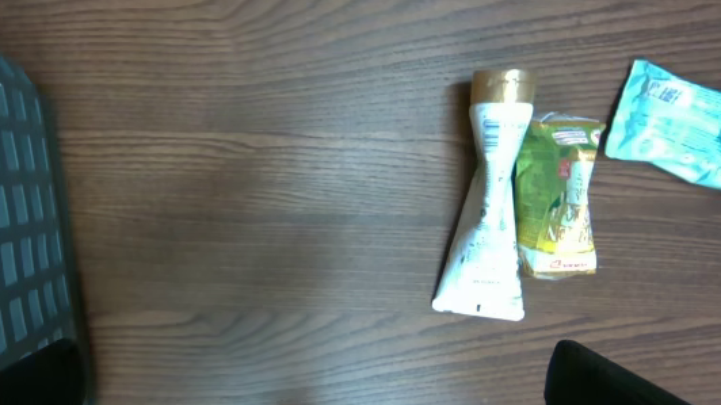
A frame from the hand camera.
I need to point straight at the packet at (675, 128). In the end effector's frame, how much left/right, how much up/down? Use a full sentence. To line the gripper up with the packet at (675, 128) in its own frame, it should move 0.321 m to the right and 0.031 m down.
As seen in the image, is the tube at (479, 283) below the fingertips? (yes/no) No.
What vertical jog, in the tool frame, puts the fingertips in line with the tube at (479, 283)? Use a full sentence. In gripper coordinates, the vertical correction needed to align with the tube at (479, 283) is 0.150 m down.
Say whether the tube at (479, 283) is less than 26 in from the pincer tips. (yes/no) yes
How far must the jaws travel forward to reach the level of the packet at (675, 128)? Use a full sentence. In the pointing direction, the distance still to close between the jaws and the packet at (675, 128) is 0.304 m.
